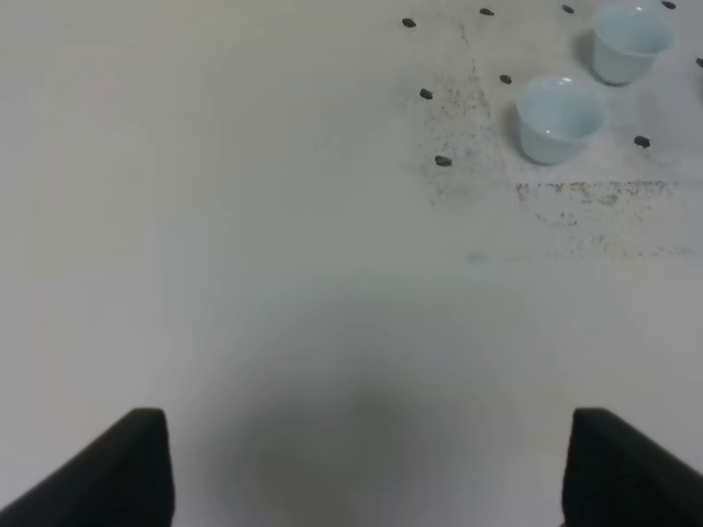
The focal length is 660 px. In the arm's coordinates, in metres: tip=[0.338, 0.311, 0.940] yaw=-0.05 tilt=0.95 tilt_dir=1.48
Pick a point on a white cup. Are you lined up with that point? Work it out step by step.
White cup: at (632, 38)
Going straight down, the gripper lands: below the picture
Error right in the picture ≈ 0.198 m
Error up in the picture ≈ 0.336 m
Picture right, in the arm's axes = (cos(yaw), sin(yaw)) = (cos(-0.05), sin(-0.05)) = (0.999, -0.050)
Picture up, in the arm's axes = (-sin(yaw), cos(yaw)) = (0.050, 0.999)
Move = error right * picture right + error up * picture up = 0.198 * (0.999, -0.050) + 0.336 * (0.050, 0.999) = (0.215, 0.326) m
Target = tip + move = (0.338, 0.311) + (0.215, 0.326) = (0.553, 0.637) m
Length of the move = sqrt(0.215^2 + 0.326^2) = 0.391 m
Lined up (within 0.02 m)? 0.391 >= 0.02, so no
